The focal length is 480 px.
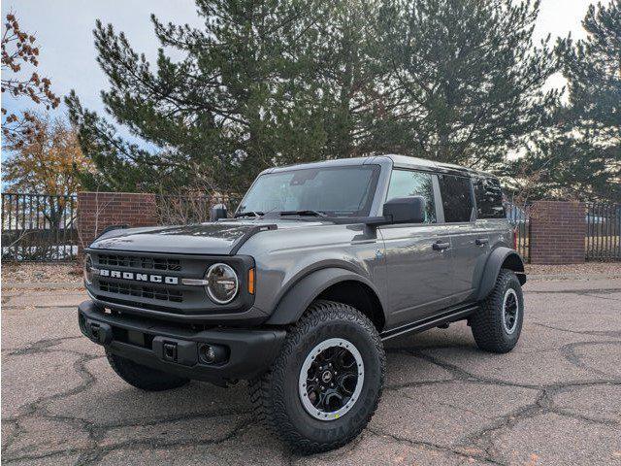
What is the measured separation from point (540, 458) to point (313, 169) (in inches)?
105

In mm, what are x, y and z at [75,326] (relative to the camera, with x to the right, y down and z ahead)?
(-3035, 1208, 6184)

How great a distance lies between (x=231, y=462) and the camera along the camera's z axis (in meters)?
2.71

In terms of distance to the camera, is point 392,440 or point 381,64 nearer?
point 392,440

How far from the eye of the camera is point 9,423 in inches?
127

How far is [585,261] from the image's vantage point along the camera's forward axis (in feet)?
50.4

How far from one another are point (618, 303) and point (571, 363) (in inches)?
184

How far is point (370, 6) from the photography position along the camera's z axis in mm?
19062

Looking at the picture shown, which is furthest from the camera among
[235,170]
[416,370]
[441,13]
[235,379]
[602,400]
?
[441,13]

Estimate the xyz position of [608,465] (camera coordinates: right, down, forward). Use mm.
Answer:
(1635, 1273, 2627)

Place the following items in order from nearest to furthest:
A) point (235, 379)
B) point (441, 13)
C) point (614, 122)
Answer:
point (235, 379) < point (441, 13) < point (614, 122)

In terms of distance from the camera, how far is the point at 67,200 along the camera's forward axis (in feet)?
40.4

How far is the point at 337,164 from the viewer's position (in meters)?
4.04

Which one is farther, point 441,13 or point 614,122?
point 614,122

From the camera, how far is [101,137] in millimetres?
15055

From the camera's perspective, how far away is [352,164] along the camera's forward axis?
3.96 meters

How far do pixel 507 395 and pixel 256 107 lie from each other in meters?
11.8

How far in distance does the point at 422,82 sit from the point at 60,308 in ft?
50.4

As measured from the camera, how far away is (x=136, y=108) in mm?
14234

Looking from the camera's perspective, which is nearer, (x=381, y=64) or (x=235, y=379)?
(x=235, y=379)

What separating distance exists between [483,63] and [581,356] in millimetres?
15848

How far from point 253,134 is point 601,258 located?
1194 cm

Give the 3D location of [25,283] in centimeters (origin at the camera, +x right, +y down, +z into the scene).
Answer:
(-566, 101, 952)
